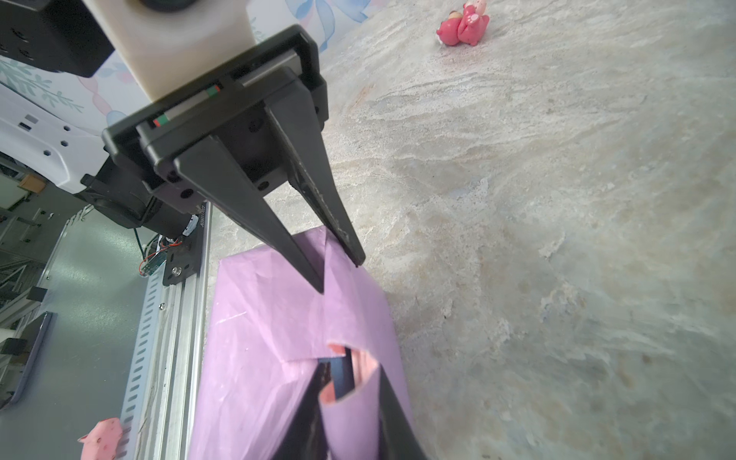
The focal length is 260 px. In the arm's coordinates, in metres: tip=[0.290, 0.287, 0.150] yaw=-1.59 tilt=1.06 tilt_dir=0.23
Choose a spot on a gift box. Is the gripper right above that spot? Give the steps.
Gift box: pixel (343, 374)
Where the gripper would land: (346, 377)
Gap right in the image ≈ 0.003 m
Gap up in the image ≈ 0.001 m
Image right, in the arm's axes = (cos(yaw), sin(yaw)) = (cos(-1.59), sin(-1.59)) = (-0.019, -1.000)
Image up, in the arm's axes = (-sin(yaw), cos(yaw)) = (1.000, -0.019)
Move = gap right · image right + gap up · image up = 0.003 · (-0.019, -1.000) + 0.001 · (1.000, -0.019) = (0.001, -0.003) m
Target = tip + move = (0.290, 0.287) + (0.001, -0.003) = (0.291, 0.284) m
Distance to move = √(0.001² + (-0.003)²) = 0.003 m
Lined up (within 0.02 m)? 0.003 < 0.02, so yes
